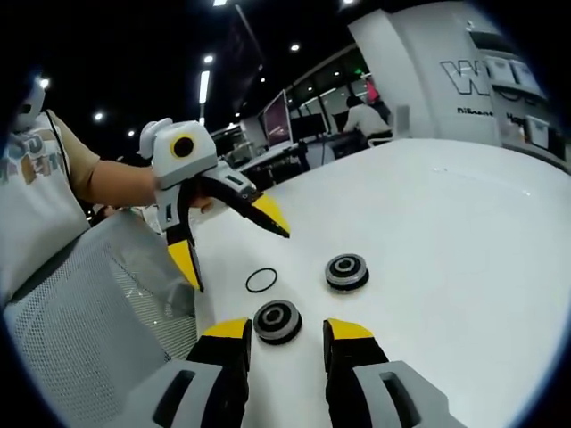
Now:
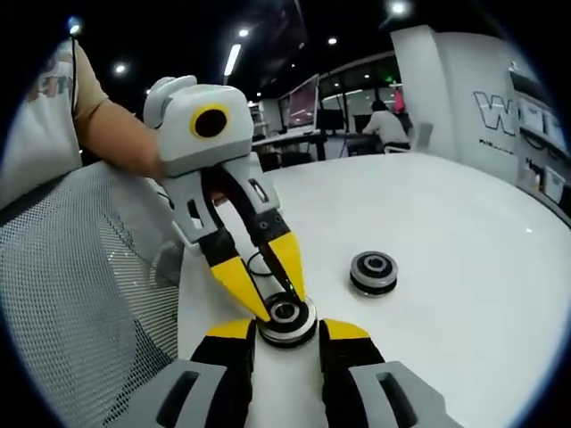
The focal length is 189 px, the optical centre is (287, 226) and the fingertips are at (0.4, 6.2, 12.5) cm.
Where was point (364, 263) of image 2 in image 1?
[335, 266]
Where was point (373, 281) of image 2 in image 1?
[345, 279]
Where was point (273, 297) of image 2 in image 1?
[265, 305]
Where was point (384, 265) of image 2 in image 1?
[352, 264]
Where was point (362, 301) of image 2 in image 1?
[340, 298]
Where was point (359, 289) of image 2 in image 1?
[335, 288]
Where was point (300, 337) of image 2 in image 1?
[288, 333]
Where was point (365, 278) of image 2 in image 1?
[337, 279]
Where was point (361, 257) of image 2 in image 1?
[334, 261]
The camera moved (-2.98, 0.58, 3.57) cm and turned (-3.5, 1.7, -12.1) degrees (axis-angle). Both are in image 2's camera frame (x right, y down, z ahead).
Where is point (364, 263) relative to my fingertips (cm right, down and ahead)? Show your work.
In image 1: (335, 266)
Lens distortion: too large to triangulate
Depth ≈ 14.5 cm
Right of the camera ≈ 6.3 cm
Down from the camera ≈ 3.1 cm
Offset = (right, down, depth) − fingertips = (6.3, 3.1, 14.5) − (0.4, 6.2, 12.5) = (5.9, -3.1, 2.0) cm
Would the fingertips close on that exact spot? no
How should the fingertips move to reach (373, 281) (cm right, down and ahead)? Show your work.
In image 1: (345, 279)
Lens distortion: too large to triangulate
Depth ≈ 13.1 cm
Right of the camera ≈ 6.6 cm
Down from the camera ≈ 4.2 cm
Offset = (right, down, depth) − fingertips = (6.6, 4.2, 13.1) − (0.4, 6.2, 12.5) = (6.2, -2.0, 0.6) cm
Would the fingertips close on that exact spot? no
